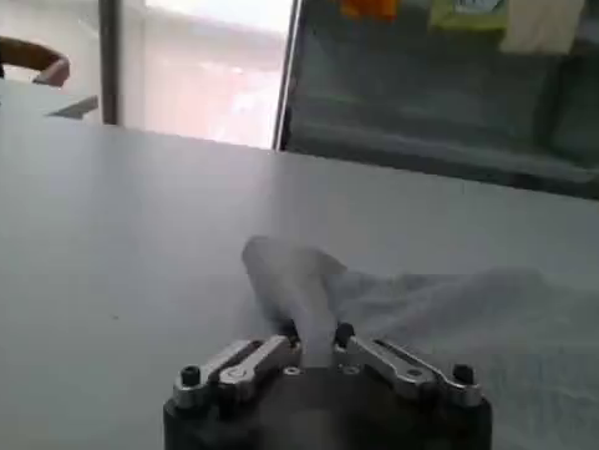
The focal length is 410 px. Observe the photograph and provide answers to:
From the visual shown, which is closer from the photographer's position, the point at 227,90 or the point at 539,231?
the point at 539,231

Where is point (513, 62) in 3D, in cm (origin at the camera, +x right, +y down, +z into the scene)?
(73.2, -55.3, 141.9)

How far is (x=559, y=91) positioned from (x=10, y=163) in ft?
5.25

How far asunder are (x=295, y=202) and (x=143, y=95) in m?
1.44

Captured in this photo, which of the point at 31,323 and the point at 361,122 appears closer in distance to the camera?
the point at 31,323

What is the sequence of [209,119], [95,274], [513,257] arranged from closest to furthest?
[95,274]
[513,257]
[209,119]

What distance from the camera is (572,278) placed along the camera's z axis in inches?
15.20

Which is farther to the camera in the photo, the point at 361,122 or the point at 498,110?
the point at 498,110

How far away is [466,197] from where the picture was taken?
559 mm

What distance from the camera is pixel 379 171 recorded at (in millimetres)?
597

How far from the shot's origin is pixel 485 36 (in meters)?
1.04

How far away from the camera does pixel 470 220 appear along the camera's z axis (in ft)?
1.58

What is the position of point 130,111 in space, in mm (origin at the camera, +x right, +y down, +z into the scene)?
(-695, -464, 1666)

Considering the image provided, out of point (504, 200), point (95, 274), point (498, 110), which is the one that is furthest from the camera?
point (498, 110)

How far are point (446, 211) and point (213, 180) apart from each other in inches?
10.85

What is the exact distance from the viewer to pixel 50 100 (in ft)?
2.12

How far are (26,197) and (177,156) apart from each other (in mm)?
188

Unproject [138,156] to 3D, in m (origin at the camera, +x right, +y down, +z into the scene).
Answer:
(-0.191, -0.081, 0.484)

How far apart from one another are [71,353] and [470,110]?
1.55 metres

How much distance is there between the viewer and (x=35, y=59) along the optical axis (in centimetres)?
142.0

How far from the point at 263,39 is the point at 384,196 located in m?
1.25

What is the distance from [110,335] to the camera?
0.22m

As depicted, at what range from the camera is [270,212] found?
1.319 feet
